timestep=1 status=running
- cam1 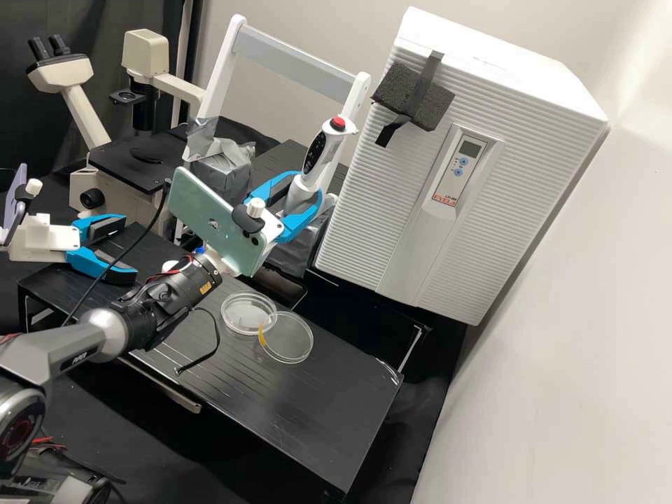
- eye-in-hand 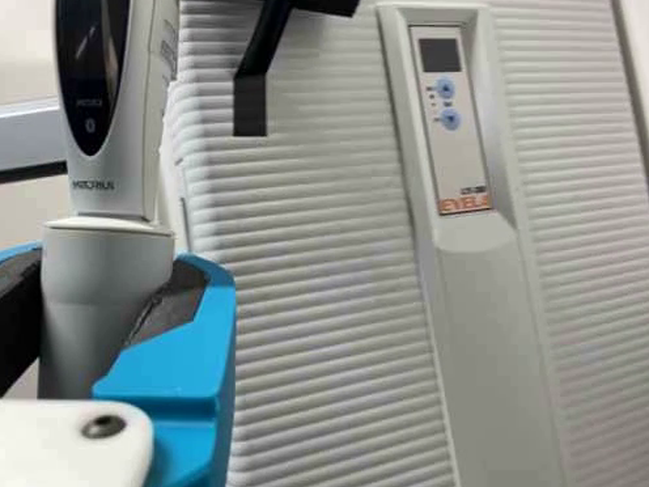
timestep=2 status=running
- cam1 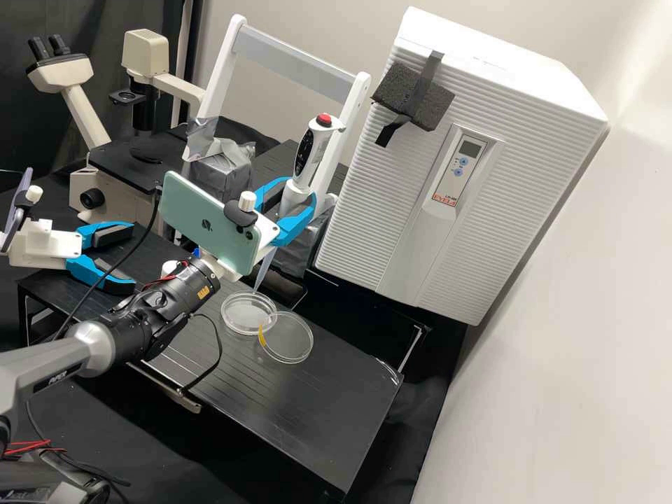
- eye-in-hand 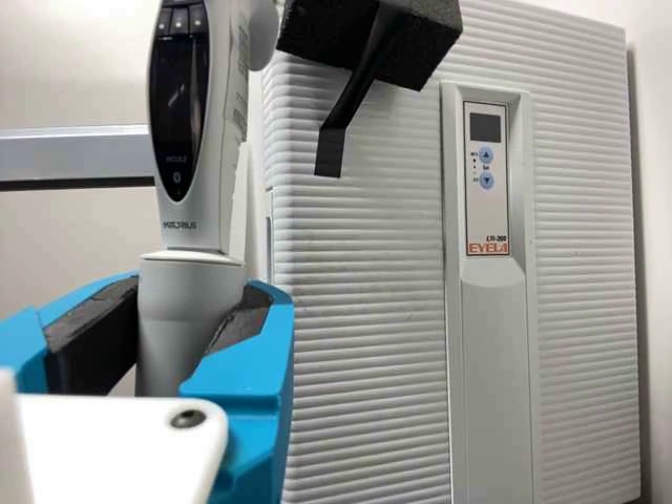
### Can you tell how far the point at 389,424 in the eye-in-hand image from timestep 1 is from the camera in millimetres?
326

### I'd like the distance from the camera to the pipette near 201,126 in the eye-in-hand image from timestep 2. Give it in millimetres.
110

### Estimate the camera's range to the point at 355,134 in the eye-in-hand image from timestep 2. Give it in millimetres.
321

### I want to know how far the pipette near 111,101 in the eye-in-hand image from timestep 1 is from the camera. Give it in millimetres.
108

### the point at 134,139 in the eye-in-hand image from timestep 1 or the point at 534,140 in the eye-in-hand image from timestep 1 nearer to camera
point at 134,139 in the eye-in-hand image from timestep 1

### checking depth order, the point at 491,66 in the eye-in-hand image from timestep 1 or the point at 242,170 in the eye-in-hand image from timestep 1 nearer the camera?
point at 242,170 in the eye-in-hand image from timestep 1

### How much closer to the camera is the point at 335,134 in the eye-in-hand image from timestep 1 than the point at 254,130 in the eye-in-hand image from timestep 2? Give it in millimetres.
57

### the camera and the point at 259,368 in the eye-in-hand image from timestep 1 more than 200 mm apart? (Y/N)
Y

